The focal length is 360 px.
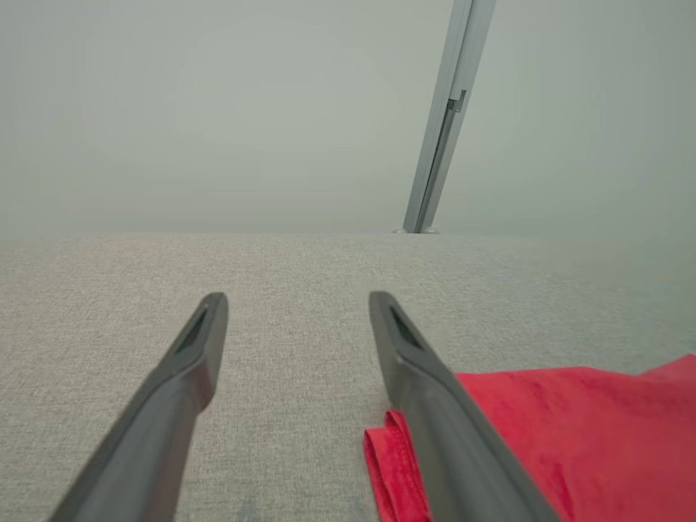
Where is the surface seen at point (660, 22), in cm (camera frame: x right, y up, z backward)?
(53.8, 41.1, -64.8)

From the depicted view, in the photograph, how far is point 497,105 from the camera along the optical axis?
2.219 ft

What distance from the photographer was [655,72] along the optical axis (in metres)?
0.69

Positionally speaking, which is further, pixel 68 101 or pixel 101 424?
pixel 68 101

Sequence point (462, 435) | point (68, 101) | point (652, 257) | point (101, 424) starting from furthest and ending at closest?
point (68, 101), point (652, 257), point (101, 424), point (462, 435)

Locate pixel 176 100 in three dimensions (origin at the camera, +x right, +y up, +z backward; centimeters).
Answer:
(-27.8, 26.3, -55.5)

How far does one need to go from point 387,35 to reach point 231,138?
11.85 inches

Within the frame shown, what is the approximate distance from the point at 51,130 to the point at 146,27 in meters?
0.23

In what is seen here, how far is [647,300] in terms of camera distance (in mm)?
347

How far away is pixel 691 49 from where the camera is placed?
68.0 cm

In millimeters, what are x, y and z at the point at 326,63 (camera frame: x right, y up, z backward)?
(-35, 319, -579)

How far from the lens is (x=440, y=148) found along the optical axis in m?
0.70

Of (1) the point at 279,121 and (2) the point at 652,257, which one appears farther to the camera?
(1) the point at 279,121

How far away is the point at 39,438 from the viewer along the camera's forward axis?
0.16 meters

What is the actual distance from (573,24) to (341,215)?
0.50 metres

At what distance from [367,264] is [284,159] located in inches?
14.70

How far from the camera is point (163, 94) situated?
547mm

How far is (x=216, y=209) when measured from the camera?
2.159 feet

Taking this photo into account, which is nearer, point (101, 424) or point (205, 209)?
point (101, 424)

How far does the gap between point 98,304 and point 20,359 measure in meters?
0.06

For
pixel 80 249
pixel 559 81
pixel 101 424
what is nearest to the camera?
pixel 101 424

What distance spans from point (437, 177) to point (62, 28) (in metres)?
0.67

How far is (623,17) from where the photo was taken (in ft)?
2.08
